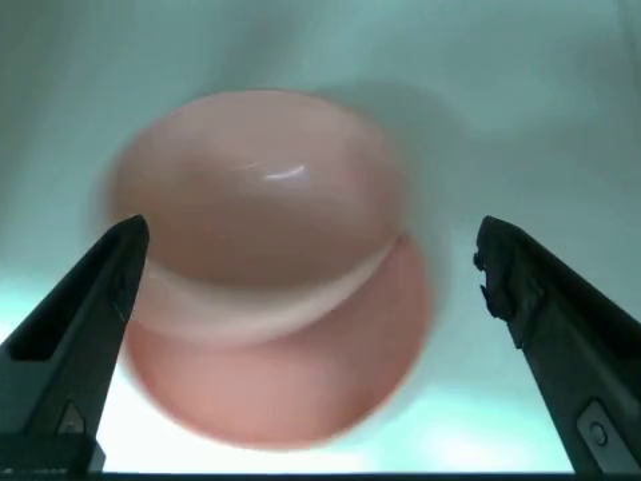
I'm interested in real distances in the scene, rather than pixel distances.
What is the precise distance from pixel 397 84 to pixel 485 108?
6.7 cm

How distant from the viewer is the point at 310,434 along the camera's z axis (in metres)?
0.195

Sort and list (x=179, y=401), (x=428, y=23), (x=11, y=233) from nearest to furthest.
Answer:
(x=179, y=401), (x=11, y=233), (x=428, y=23)

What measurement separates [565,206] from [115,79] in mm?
364

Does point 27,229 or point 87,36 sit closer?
point 27,229

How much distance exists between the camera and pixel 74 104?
35.6cm

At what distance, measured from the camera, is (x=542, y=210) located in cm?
25.8

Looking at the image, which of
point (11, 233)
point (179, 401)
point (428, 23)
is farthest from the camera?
point (428, 23)

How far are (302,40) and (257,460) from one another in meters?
0.331

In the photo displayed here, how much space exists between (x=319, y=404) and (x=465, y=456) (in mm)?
66

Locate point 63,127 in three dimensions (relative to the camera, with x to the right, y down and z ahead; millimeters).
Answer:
(-215, -94, 340)

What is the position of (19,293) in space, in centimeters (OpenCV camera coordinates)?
(-18.8, 3.3, 25.2)

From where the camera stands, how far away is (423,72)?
33.7 cm

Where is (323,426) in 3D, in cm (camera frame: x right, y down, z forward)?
(0.1, 8.5, 19.6)

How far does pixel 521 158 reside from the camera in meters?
0.281

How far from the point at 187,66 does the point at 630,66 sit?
1.120ft

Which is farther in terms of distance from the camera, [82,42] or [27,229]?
[82,42]

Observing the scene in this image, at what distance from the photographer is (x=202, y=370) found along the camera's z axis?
0.215 m

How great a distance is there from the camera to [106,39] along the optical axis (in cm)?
40.7

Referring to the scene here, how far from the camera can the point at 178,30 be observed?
404mm

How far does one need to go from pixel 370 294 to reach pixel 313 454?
8.4 centimetres

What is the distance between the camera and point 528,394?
202 mm
